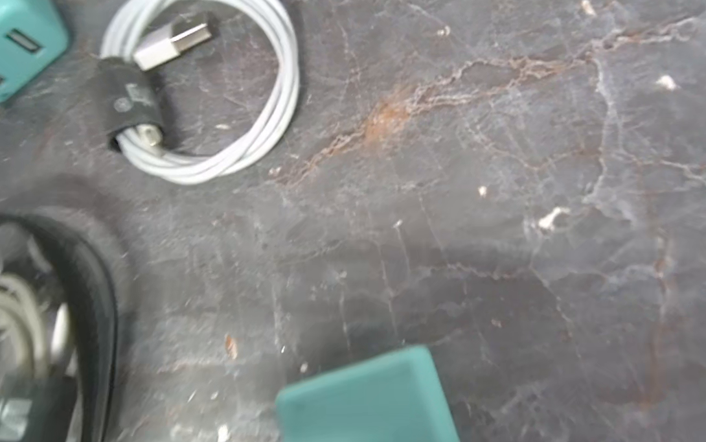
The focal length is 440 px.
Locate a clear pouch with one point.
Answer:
(102, 305)

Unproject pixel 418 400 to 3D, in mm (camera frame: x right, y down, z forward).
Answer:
(15, 39, 98)

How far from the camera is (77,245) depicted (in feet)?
0.488

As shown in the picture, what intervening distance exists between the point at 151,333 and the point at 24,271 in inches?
2.17

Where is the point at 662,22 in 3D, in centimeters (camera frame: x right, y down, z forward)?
(8.8, -5.2, 13.3)

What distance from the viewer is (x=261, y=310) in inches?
5.27

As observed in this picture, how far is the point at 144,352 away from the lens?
5.40 inches

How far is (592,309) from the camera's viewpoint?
0.119 meters

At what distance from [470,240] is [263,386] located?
0.075 metres

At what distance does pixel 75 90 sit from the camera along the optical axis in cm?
16.2

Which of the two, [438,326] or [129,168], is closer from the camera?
[438,326]

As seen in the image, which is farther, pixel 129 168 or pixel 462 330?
pixel 129 168

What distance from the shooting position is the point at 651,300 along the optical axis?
11.8cm

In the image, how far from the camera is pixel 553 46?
0.447 ft

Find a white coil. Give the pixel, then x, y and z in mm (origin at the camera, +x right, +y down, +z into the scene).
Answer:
[282, 89], at (-22, -37, 138)

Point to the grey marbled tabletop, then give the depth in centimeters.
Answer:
(667, 223), 12.1 centimeters

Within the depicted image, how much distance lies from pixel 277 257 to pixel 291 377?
3.5cm

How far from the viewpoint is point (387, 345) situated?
12.6 cm

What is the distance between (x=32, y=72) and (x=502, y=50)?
0.547ft
